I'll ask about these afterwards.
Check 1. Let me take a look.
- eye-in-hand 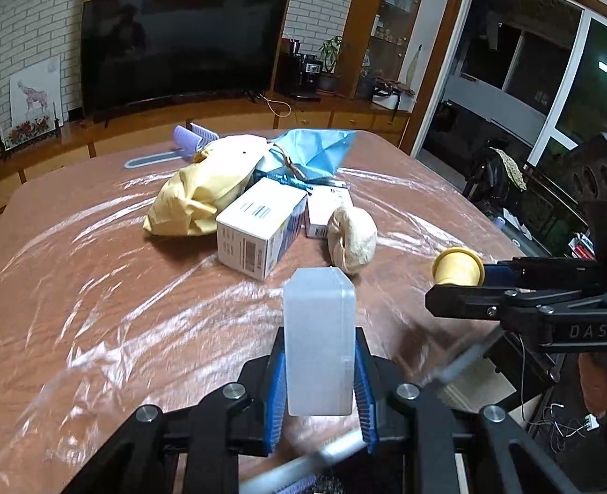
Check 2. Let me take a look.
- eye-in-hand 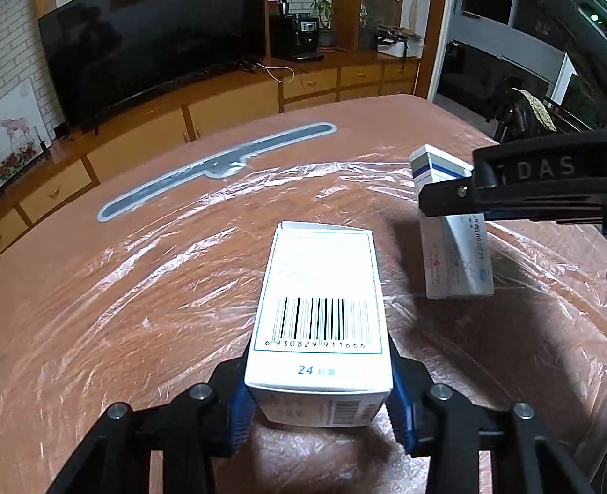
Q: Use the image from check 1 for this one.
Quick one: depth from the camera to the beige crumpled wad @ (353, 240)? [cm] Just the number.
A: 22.1
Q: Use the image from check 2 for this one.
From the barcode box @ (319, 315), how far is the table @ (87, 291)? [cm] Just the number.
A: 19.7
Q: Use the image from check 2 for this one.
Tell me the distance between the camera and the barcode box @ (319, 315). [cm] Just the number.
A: 10.3
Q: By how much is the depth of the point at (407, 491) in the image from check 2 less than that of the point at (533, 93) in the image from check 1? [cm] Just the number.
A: 218.4
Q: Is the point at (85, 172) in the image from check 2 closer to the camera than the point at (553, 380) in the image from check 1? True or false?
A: False
